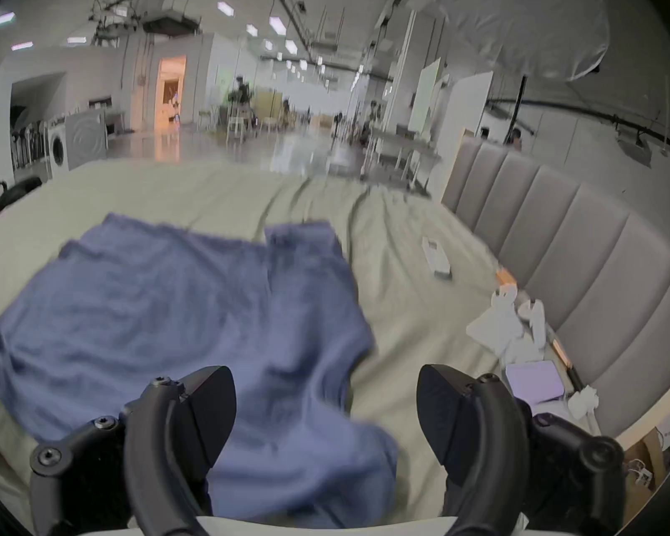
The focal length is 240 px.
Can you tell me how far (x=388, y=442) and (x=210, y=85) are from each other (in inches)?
309.52

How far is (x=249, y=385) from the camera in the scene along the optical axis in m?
0.228

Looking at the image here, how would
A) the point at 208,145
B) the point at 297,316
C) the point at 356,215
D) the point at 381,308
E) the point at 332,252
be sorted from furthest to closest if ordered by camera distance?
the point at 208,145 → the point at 356,215 → the point at 332,252 → the point at 381,308 → the point at 297,316

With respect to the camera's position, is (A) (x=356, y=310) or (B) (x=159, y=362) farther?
(A) (x=356, y=310)

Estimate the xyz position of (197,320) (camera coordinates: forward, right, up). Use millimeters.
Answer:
(278, -183, -71)

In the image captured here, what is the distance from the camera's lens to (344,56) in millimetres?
5007

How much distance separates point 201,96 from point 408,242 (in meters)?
7.499

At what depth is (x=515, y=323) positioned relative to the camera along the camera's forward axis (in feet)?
1.263

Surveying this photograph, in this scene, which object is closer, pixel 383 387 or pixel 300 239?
pixel 383 387

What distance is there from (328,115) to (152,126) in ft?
17.873

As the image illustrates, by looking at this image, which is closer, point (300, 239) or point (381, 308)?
point (381, 308)

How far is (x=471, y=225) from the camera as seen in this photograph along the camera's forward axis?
782 mm

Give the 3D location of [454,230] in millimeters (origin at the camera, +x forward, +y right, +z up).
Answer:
(750, 415, 129)

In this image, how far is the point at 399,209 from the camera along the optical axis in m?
0.802

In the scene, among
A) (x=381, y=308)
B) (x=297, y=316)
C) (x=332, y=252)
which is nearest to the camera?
(x=297, y=316)

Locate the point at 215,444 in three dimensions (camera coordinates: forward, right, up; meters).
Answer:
(0.072, -0.048, -0.073)

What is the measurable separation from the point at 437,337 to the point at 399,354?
3.29 inches

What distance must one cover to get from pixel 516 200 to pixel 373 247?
48.8 cm

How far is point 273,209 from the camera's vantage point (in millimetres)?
591

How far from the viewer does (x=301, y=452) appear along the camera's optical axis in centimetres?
18.0

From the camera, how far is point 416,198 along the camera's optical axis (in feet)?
3.184

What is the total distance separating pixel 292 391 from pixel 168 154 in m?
4.362

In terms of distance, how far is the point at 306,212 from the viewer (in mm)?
613
